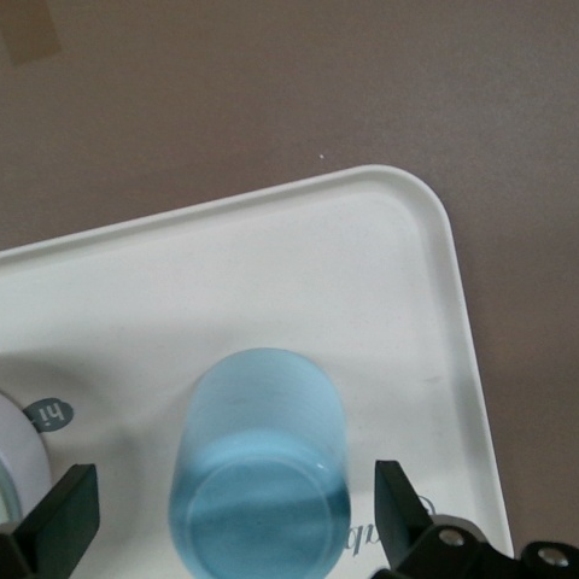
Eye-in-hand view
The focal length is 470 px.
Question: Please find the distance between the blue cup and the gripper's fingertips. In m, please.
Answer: 0.034 meters

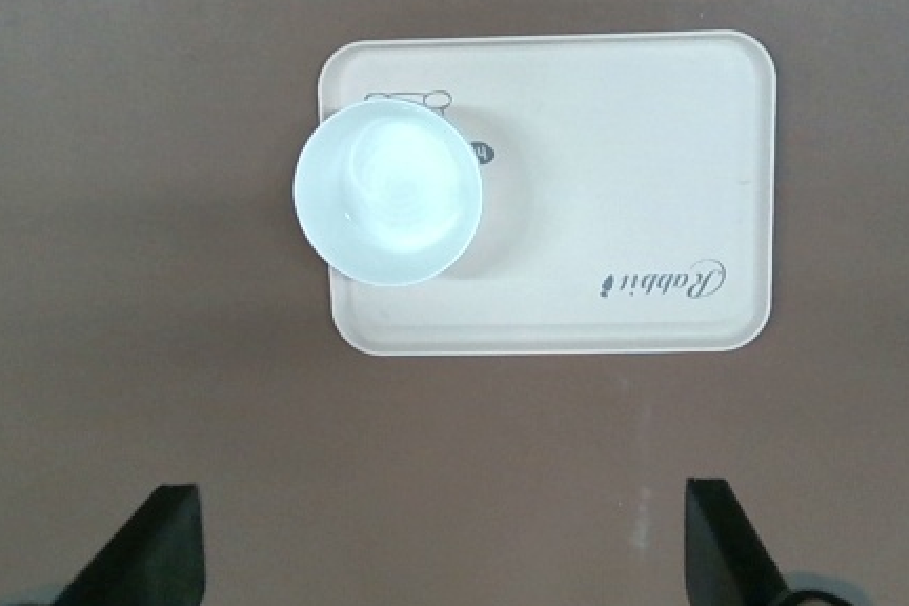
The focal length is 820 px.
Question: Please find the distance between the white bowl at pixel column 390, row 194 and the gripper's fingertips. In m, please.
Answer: 0.396 meters

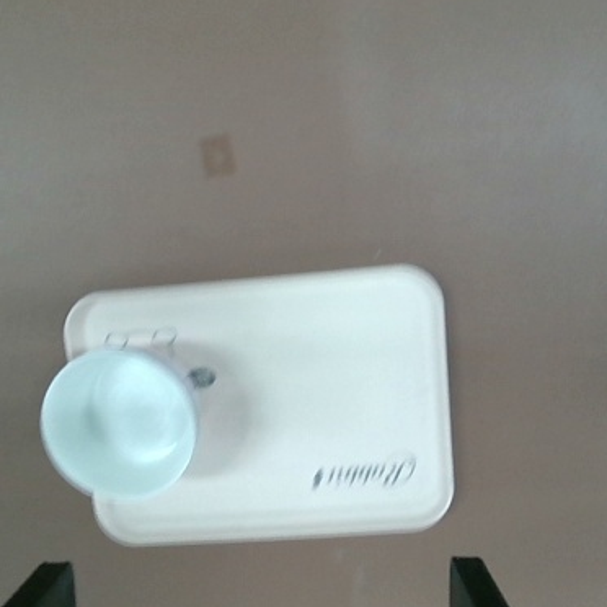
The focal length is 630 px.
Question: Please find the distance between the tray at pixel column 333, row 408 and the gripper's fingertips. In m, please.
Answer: 0.357 meters

